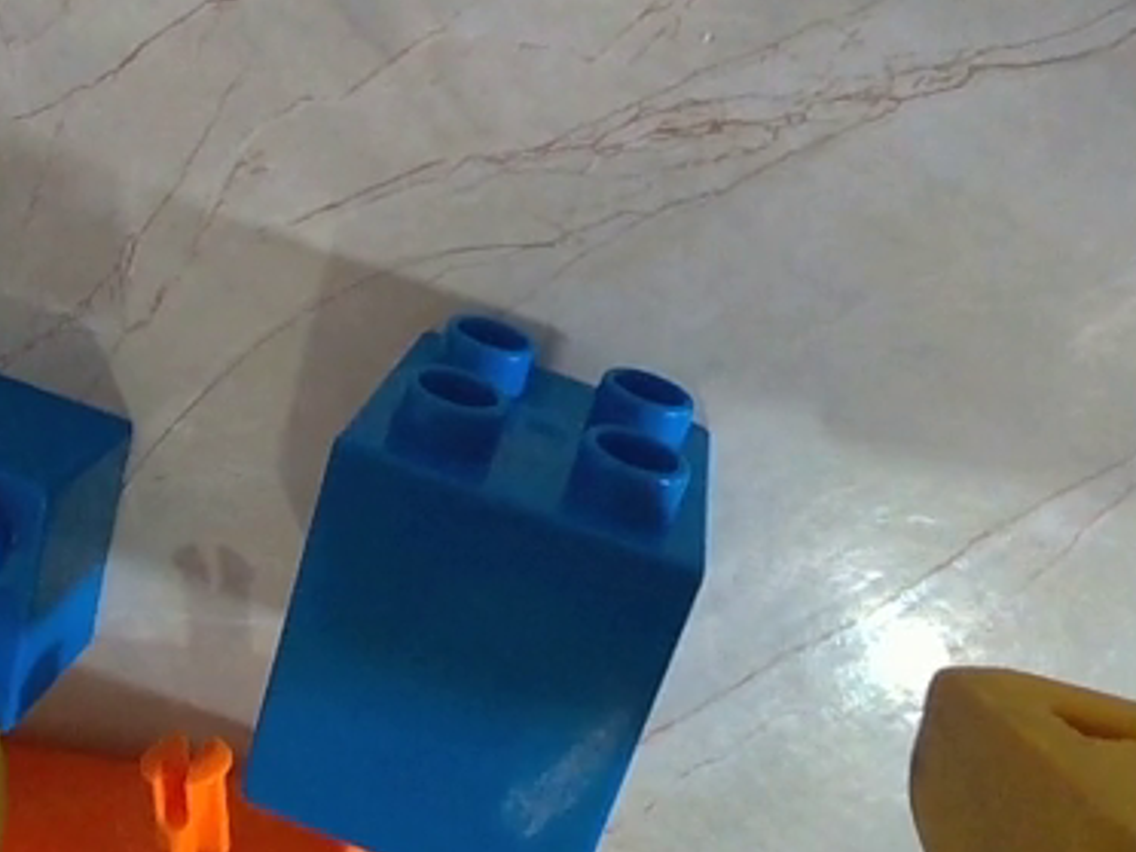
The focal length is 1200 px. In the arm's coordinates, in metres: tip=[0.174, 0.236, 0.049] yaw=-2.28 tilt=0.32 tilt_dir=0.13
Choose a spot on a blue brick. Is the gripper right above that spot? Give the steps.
Blue brick: at (505, 545)
Where the gripper would land: (477, 682)
Offset right in the picture: about 0.002 m
Offset up in the picture: about 0.013 m
Picture right, in the arm's axes = (cos(yaw), sin(yaw)) = (cos(-2.28), sin(-2.28)) = (-0.651, -0.759)
Picture up, in the arm's axes = (-sin(yaw), cos(yaw)) = (0.759, -0.651)
Move = offset right * picture right + offset up * picture up = 0.002 * (-0.651, -0.759) + 0.013 * (0.759, -0.651) = (0.009, -0.010) m
New position = tip + move = (0.174, 0.236) + (0.009, -0.010) = (0.183, 0.226) m
Distance to move = sqrt(0.009^2 + (-0.010)^2) = 0.013 m
Lined up (within 0.02 m)? 0.013 < 0.02, so yes
